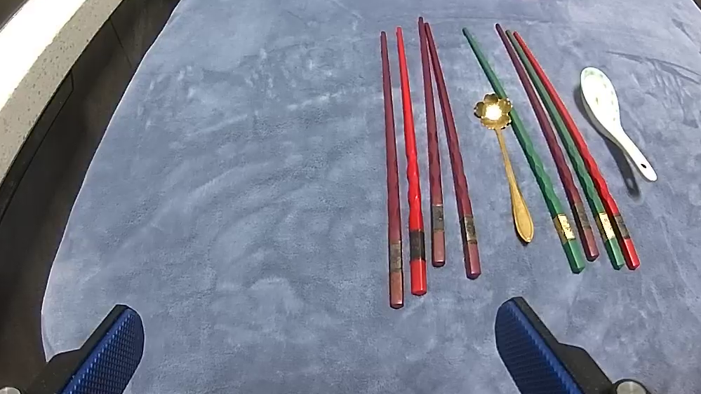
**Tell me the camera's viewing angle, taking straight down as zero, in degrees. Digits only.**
32

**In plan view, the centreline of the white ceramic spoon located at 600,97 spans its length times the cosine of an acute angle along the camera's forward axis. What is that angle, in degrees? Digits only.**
8

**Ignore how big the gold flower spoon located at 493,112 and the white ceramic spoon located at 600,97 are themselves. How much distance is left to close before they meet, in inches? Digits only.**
2.7

